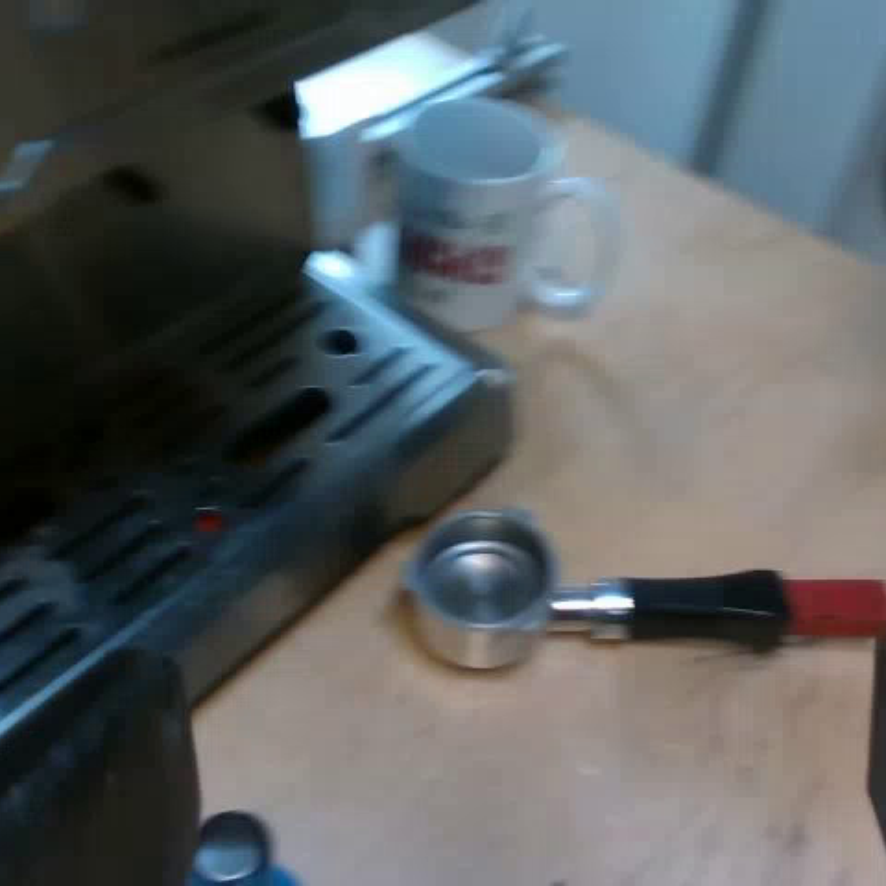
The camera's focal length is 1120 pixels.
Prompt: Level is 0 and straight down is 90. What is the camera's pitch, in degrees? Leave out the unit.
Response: 44

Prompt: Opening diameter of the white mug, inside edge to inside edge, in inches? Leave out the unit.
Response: 3.1

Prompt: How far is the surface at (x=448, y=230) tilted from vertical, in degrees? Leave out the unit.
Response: 2

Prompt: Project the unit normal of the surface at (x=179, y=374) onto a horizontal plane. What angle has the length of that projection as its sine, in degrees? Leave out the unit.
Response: 1

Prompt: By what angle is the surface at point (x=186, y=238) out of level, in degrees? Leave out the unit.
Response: 89

